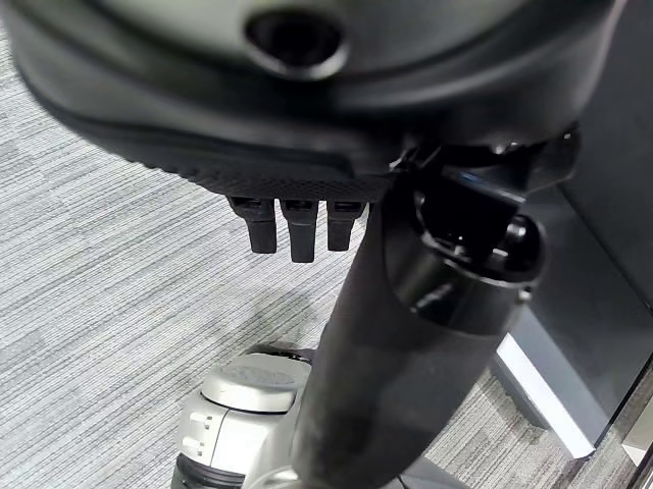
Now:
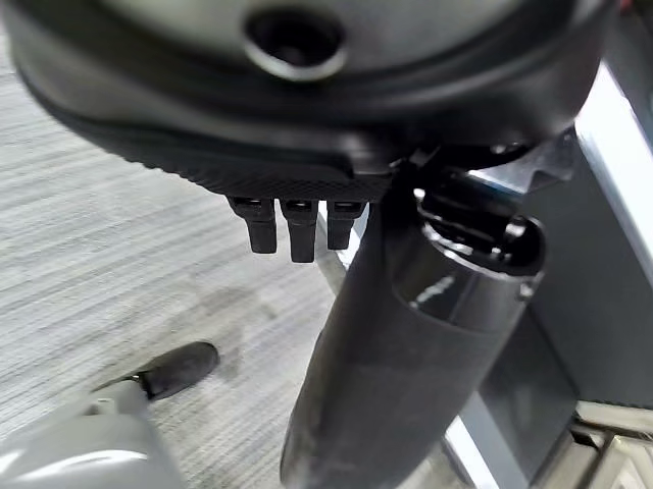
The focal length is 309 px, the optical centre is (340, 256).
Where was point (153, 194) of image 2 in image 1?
hidden
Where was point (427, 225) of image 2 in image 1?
moved
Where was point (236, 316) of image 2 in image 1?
[274, 271]
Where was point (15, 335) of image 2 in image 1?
[81, 301]
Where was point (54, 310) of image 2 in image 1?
[111, 276]
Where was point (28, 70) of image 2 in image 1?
on the gripper
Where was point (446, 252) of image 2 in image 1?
moved
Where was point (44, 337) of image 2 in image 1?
[106, 301]
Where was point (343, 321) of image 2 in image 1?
on the gripper
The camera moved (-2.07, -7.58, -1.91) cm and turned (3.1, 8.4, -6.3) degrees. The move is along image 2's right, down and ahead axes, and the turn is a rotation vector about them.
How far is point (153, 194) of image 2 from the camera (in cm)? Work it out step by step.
In image 1: hidden, so can't triangulate
Estimated depth ≈ 61.6 cm
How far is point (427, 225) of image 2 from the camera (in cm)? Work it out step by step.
In image 1: it moved, so can't triangulate
Estimated depth ≈ 7.5 cm
